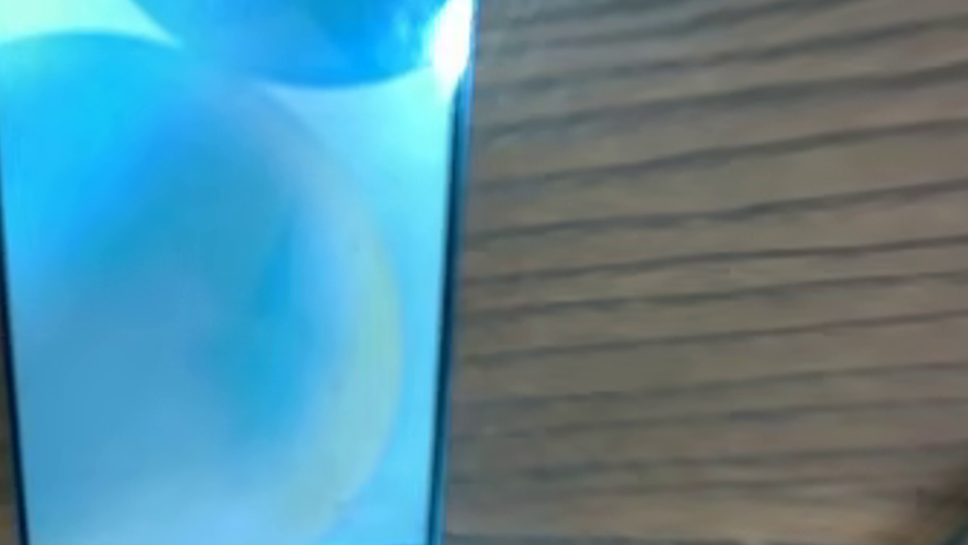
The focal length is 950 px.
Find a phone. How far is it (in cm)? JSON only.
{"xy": [227, 65], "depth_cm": 14.4}
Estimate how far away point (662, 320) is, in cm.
16.7
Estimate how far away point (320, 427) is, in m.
0.163
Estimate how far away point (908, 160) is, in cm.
15.9
